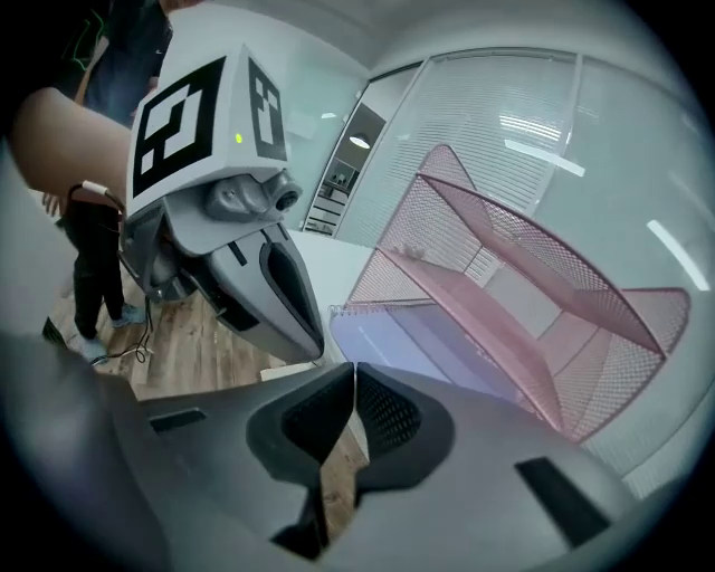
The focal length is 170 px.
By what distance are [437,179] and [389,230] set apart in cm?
6.4

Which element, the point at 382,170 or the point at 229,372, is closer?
the point at 229,372

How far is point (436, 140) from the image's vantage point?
71.0 centimetres

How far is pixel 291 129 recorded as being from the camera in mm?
1284

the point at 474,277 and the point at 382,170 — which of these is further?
the point at 382,170

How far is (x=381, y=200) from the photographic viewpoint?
999 mm

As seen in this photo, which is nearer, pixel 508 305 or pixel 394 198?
pixel 508 305

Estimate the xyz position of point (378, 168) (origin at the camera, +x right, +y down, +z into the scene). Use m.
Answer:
(0.136, -0.779, 1.032)

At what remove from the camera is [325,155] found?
164.2cm

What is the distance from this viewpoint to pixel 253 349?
866 mm

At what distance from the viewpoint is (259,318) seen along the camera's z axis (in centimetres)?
8.5

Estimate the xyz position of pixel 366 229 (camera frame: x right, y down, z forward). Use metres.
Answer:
(0.057, -0.342, 1.088)

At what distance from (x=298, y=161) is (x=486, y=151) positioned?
68.45 inches

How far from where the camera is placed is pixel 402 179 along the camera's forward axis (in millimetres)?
881

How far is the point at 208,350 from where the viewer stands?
711 mm

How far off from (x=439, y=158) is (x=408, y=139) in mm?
1076

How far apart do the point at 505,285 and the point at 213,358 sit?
54.77 inches
